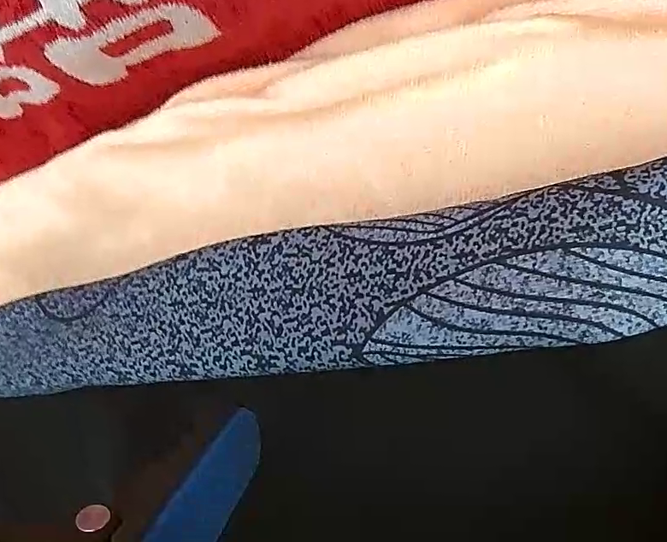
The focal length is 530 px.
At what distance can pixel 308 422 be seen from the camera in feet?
0.41

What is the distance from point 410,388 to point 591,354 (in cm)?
4.1

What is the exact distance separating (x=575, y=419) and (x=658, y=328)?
27mm

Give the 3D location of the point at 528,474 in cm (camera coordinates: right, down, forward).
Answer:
(3.9, 4.4, 10.0)

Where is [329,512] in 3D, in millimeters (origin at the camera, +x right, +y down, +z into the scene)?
(-3, 56, 115)

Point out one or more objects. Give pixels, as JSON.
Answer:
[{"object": "peach sheet", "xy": [470, 115]}]

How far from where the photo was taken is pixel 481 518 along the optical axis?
101mm

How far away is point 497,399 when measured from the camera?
10.7 cm

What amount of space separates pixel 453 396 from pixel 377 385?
18mm

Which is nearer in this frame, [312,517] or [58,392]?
[312,517]

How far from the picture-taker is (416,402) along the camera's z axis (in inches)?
4.51

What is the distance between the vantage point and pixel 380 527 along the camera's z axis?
109mm

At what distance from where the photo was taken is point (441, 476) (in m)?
0.11

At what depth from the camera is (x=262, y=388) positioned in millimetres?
132

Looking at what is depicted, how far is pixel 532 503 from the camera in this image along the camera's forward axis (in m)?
0.10

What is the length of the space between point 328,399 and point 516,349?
0.05 meters

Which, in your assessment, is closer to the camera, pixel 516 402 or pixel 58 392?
pixel 516 402
